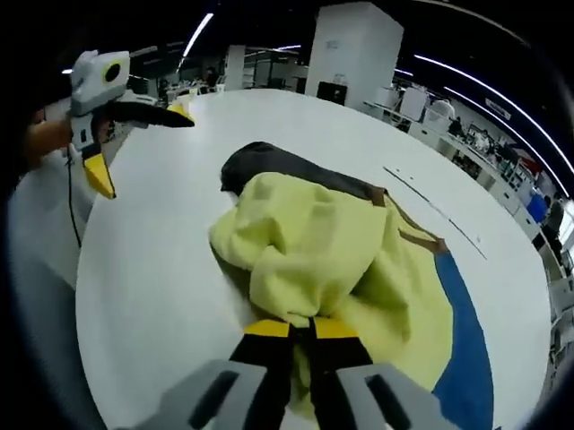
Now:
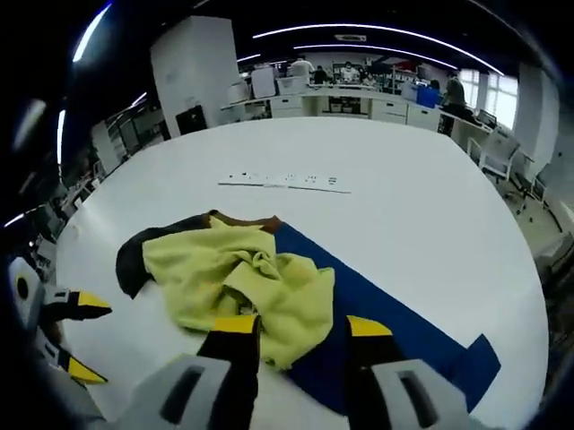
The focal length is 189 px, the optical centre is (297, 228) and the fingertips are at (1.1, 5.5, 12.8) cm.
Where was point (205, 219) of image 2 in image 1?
[377, 193]
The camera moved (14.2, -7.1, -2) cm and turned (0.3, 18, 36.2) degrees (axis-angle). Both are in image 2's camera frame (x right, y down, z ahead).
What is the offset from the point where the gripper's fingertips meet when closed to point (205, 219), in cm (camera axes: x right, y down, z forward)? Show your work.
Same point in image 1: (377, 193)
Lens distortion: too large to triangulate
Depth ≈ 29.8 cm
Right of the camera ≈ -15.7 cm
Down from the camera ≈ -1.7 cm
From the fingertips = (right, down, depth) - fingertips = (-15.7, -1.7, 29.8) - (1.1, 5.5, 12.8) = (-16.8, -7.2, 17.0) cm
Between the fingers? no
